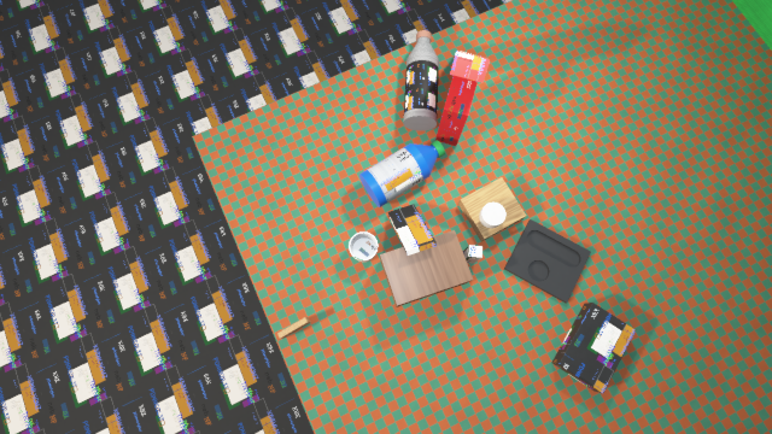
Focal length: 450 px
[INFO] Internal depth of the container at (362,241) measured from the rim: 1.3 inches
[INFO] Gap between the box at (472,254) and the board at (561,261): 2.1 inches
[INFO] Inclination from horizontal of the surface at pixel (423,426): 0 degrees
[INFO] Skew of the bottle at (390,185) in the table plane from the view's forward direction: 56 degrees
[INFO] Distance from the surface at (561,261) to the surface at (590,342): 5.8 inches
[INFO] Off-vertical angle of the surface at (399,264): 90 degrees
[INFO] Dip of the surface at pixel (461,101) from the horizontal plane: 0 degrees
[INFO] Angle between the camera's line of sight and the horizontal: 76 degrees
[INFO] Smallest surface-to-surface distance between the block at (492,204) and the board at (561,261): 0.4 inches
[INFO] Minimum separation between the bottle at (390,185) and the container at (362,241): 2.1 inches
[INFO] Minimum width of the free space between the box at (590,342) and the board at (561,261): 1.1 inches
